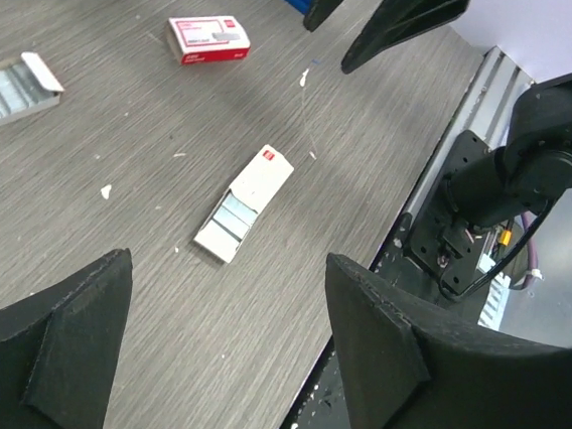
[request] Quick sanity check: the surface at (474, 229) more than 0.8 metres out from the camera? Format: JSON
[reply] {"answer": false}
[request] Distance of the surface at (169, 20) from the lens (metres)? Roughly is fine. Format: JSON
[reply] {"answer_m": 0.35}
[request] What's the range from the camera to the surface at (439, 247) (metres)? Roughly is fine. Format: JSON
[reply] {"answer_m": 0.41}
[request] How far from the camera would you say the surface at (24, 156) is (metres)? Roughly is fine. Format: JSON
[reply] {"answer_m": 0.27}
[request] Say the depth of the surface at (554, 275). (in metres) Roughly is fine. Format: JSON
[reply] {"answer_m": 0.49}
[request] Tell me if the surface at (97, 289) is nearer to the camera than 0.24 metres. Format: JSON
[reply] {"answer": true}
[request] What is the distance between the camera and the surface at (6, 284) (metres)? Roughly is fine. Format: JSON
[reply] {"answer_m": 0.24}
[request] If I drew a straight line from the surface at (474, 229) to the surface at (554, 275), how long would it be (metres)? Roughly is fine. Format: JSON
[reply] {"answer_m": 0.13}
